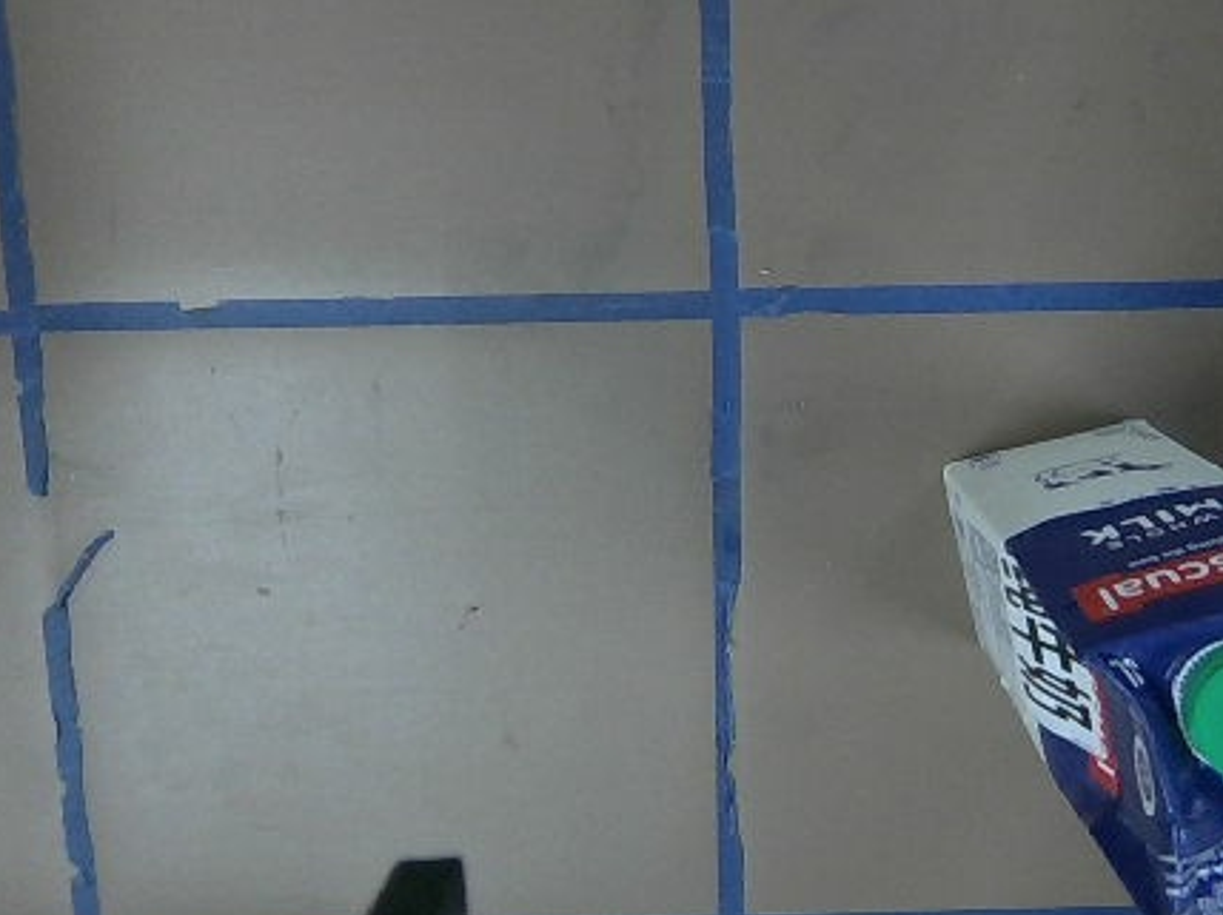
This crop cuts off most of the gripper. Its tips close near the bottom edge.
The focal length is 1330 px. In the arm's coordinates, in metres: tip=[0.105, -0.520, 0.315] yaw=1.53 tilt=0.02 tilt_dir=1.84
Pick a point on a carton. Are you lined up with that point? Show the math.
Carton: pixel (1187, 705)
Where the gripper would land: (786, 472)
Error right in the picture ≈ 0.081 m
Error up in the picture ≈ -0.024 m
Picture right, in the arm's axes = (cos(yaw), sin(yaw)) = (cos(1.53), sin(1.53)) = (0.041, 0.999)
Picture up, in the arm's axes = (-sin(yaw), cos(yaw)) = (-0.999, 0.041)
Move = error right * picture right + error up * picture up = 0.081 * (0.041, 0.999) + (-0.024) * (-0.999, 0.041) = (0.027, 0.080) m
Goal = tip + move = (0.105, -0.520) + (0.027, 0.080) = (0.132, -0.440) m
Distance to move = sqrt(0.027^2 + 0.080^2) = 0.084 m
Lined up (within 0.02 m)? 0.084 >= 0.02, so no
